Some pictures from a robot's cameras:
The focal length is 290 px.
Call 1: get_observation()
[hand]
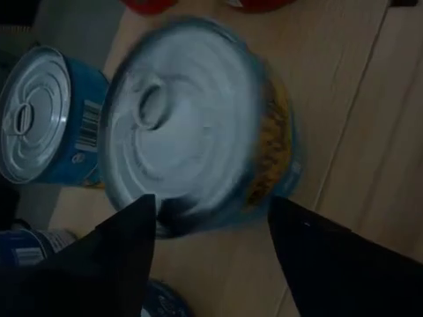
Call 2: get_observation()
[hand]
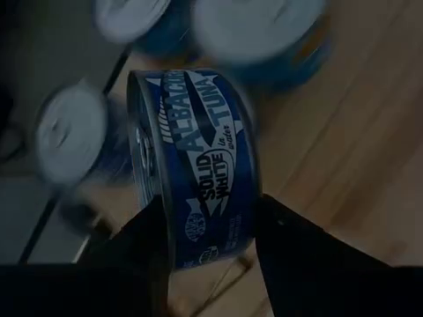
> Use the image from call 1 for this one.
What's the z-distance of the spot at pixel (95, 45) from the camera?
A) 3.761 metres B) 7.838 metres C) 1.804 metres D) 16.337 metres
C
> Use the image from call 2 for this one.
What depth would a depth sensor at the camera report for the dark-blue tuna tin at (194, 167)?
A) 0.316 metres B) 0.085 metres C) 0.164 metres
B
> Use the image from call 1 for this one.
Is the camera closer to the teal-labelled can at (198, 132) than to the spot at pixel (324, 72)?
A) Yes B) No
A
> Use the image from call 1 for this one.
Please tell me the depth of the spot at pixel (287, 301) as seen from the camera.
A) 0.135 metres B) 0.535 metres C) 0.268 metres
A
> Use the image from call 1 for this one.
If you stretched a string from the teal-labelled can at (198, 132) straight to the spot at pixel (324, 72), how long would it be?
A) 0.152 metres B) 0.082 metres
B
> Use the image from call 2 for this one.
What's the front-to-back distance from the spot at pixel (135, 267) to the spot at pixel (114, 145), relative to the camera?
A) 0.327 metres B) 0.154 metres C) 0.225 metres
B
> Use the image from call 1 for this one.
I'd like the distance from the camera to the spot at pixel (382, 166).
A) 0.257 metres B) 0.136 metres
A
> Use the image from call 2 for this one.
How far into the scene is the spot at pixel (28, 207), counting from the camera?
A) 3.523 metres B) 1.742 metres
B
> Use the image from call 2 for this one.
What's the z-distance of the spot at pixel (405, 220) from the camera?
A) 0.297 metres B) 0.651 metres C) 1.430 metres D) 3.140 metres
A
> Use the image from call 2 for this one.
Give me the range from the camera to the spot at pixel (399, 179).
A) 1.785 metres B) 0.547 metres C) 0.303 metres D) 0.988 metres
C
